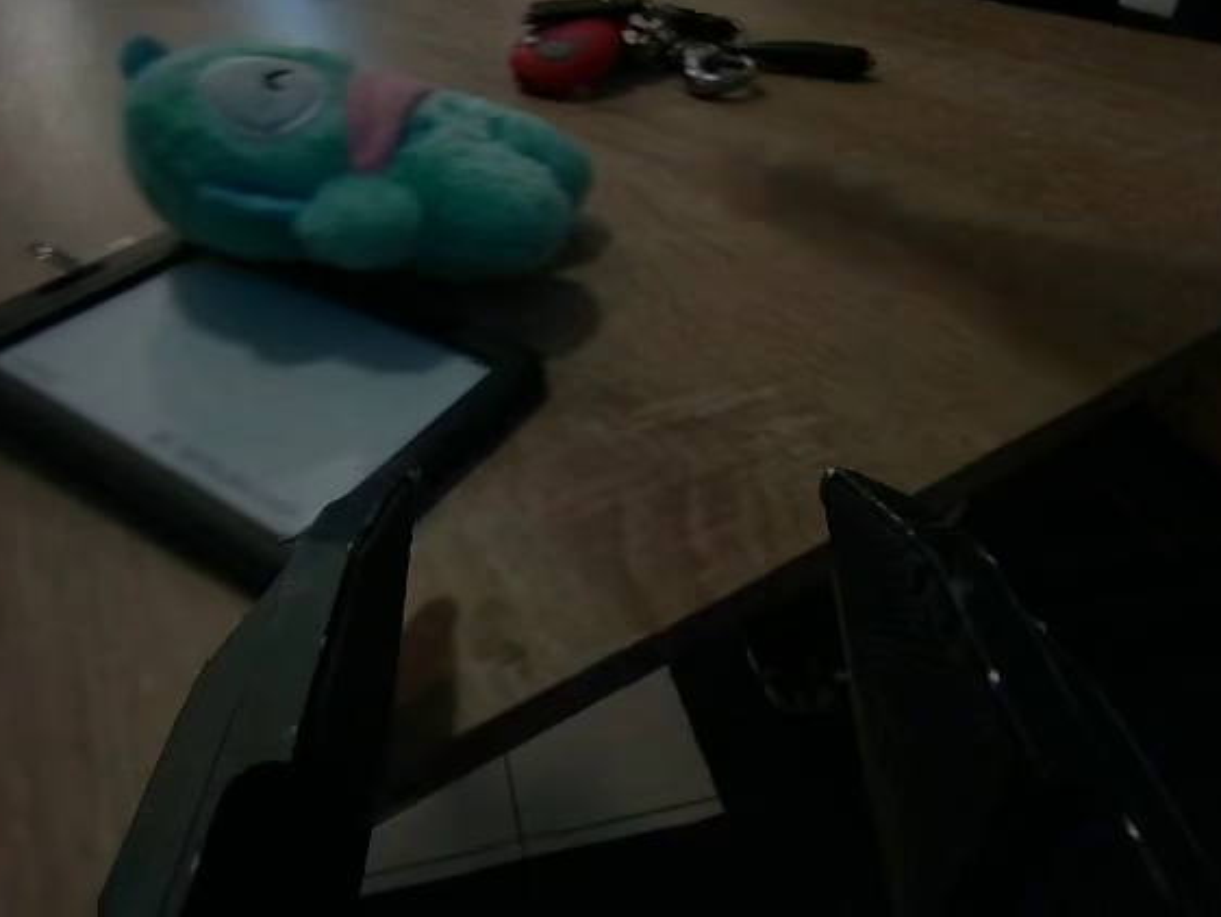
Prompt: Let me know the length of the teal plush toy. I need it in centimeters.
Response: Around 10.0 cm

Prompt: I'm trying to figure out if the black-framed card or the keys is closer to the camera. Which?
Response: The black-framed card

